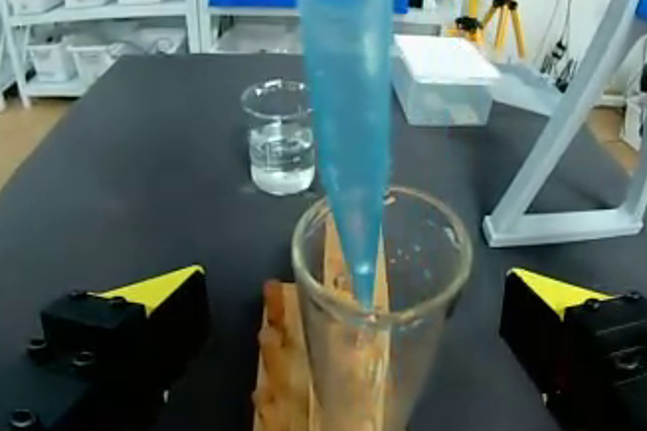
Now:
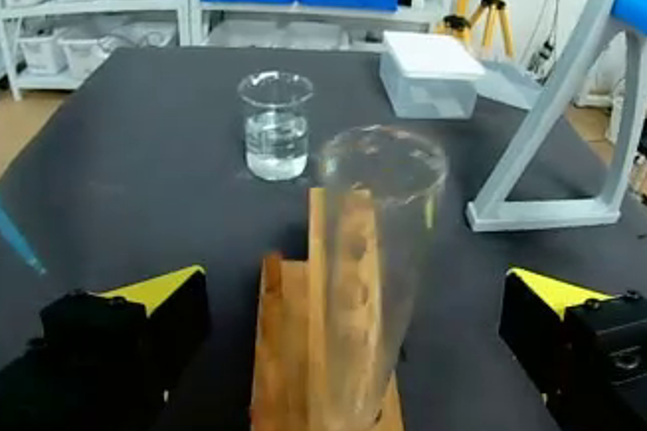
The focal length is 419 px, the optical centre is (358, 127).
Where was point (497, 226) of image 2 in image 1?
[515, 241]
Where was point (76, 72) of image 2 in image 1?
[84, 78]
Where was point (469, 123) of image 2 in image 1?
[484, 129]
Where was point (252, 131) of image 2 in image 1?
[255, 143]
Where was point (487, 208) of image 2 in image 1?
[505, 222]
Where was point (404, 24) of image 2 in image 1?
[416, 27]
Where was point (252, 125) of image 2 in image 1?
[256, 137]
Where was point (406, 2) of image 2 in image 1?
[417, 5]
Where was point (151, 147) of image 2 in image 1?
[153, 158]
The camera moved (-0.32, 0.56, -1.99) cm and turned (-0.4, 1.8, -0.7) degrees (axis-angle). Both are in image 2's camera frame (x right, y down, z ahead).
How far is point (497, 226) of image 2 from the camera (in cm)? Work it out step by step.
Match in image 1: (515, 241)
Lens distortion: too large to triangulate
Depth ≈ 34.4 cm
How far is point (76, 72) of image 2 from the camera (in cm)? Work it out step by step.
Match in image 1: (84, 78)
Lens distortion: too large to triangulate
Depth ≈ 179.2 cm
